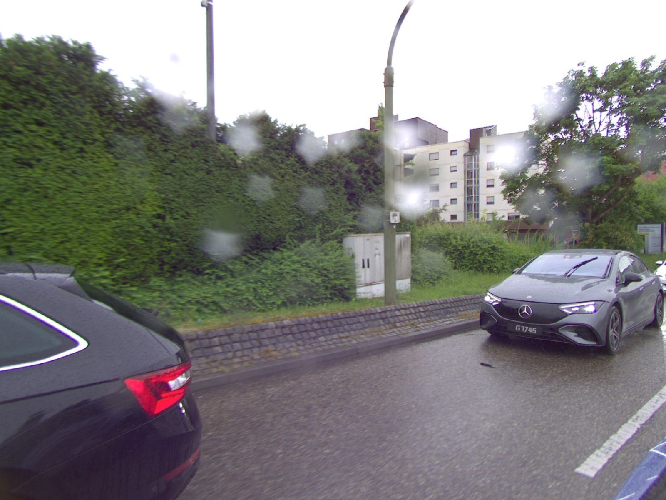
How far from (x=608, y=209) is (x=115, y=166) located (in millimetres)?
22895

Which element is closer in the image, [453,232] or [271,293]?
[271,293]

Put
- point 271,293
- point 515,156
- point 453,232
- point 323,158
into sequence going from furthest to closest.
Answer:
point 515,156 → point 453,232 → point 323,158 → point 271,293

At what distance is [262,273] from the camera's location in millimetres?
7180

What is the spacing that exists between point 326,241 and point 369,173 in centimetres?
328

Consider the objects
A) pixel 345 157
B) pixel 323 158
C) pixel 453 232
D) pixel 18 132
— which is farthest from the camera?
pixel 453 232

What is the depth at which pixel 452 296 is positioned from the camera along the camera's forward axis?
910 cm

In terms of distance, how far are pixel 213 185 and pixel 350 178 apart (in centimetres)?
416

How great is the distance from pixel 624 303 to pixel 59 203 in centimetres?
794

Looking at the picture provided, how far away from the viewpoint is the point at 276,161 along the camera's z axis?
8188 millimetres

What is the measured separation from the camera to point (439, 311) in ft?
26.5

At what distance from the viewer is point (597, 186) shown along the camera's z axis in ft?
56.7

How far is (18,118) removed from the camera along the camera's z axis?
16.5 ft

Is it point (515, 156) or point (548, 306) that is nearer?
point (548, 306)

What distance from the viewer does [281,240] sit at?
811cm

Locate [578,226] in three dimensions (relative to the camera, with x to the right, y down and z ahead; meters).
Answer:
(12.35, -1.14, 20.84)

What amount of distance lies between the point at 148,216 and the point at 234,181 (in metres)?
1.58

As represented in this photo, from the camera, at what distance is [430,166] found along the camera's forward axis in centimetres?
7408

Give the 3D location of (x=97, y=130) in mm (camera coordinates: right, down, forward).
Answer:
(-3241, -1588, 5661)

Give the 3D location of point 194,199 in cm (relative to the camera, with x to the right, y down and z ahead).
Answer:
(-217, -76, 645)

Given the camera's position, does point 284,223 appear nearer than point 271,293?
No

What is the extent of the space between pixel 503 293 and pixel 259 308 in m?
3.97

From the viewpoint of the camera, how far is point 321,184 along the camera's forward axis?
898 centimetres
